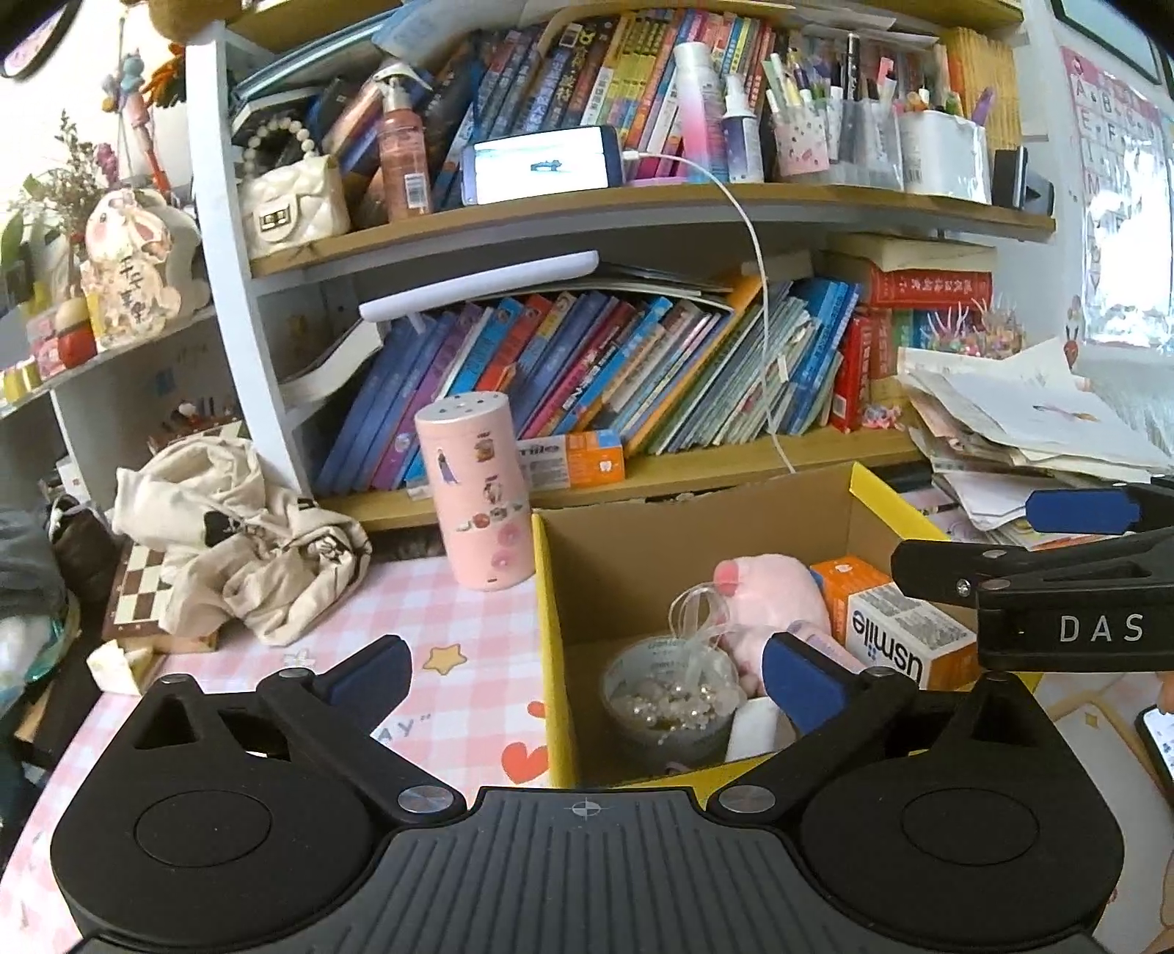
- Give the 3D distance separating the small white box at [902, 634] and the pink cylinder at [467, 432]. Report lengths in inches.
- approx 13.6 inches
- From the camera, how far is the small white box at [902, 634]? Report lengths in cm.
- Estimated at 27.1 centimetres.
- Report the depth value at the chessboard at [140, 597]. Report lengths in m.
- Somewhere near 0.423 metres.
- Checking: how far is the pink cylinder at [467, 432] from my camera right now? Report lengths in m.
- It's roughly 0.428 metres from the lens.
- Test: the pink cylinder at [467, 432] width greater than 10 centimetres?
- no
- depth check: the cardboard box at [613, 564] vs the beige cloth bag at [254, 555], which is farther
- The beige cloth bag.
